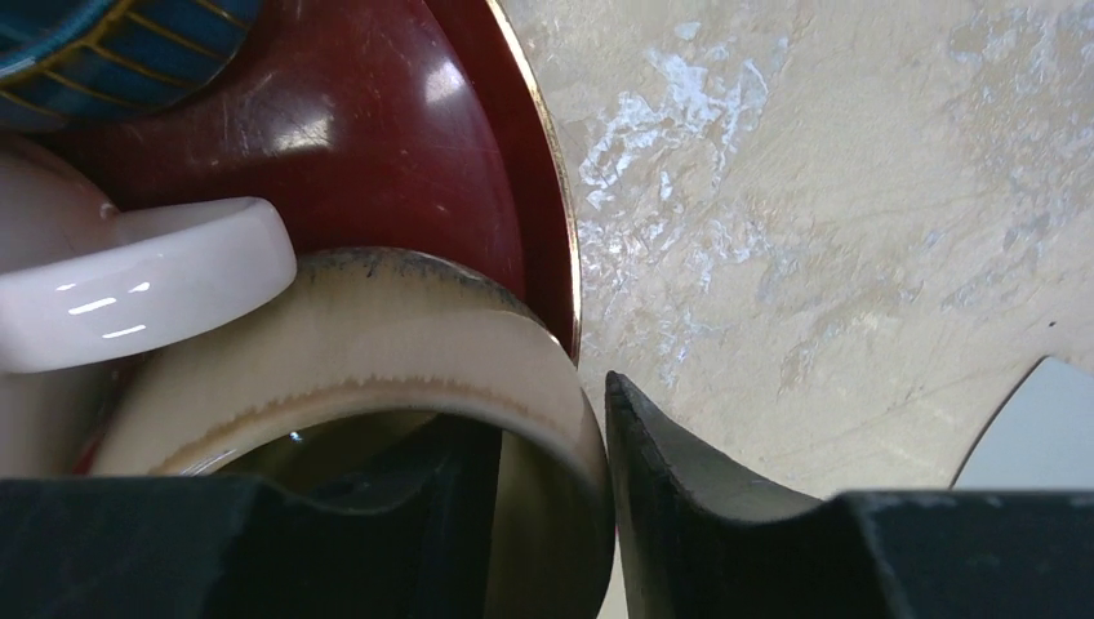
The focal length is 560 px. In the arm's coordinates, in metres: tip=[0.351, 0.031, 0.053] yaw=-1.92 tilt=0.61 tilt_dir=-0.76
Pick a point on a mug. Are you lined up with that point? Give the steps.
Mug: at (392, 341)
Going straight down, the gripper lands at: (550, 416)
Error right in the picture ≈ -0.037 m
Error up in the picture ≈ 0.039 m
Picture right, in the arm's axes = (cos(yaw), sin(yaw)) = (cos(-1.92), sin(-1.92)) = (-0.342, -0.940)
Picture up, in the arm's axes = (-sin(yaw), cos(yaw)) = (0.940, -0.342)
Move = error right × picture right + error up × picture up = -0.037 × (-0.342, -0.940) + 0.039 × (0.940, -0.342) = (0.049, 0.021) m
Goal = tip + move = (0.351, 0.031) + (0.049, 0.021) = (0.400, 0.052) m
Distance to move = √(0.049² + 0.021²) = 0.053 m
Lined up (within 0.02 m)? 0.053 ≥ 0.02, so no
